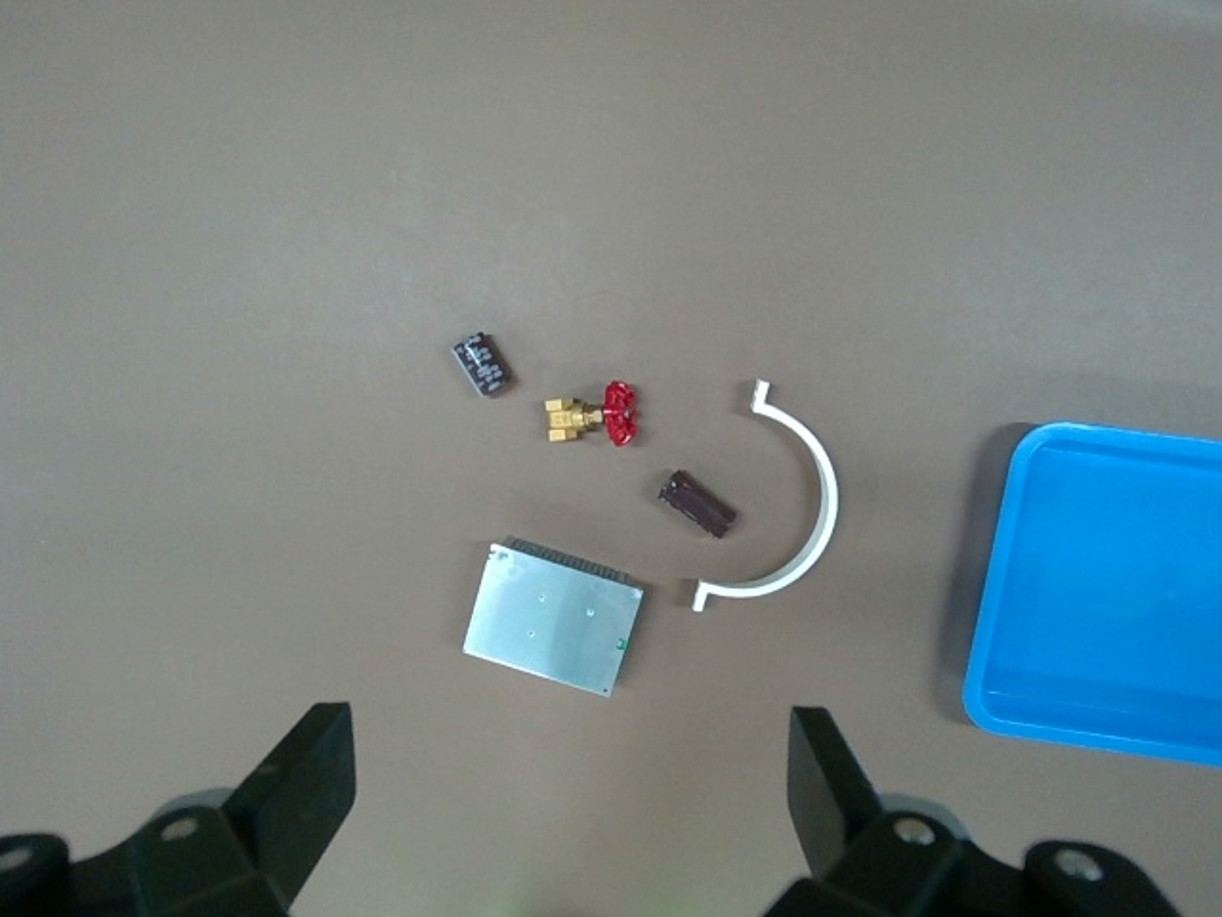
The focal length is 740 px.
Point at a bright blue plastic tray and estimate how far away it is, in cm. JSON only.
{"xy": [1096, 650], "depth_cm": 62.4}
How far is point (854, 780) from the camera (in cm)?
11.9
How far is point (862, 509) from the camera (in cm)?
62.2
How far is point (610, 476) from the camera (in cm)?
63.0
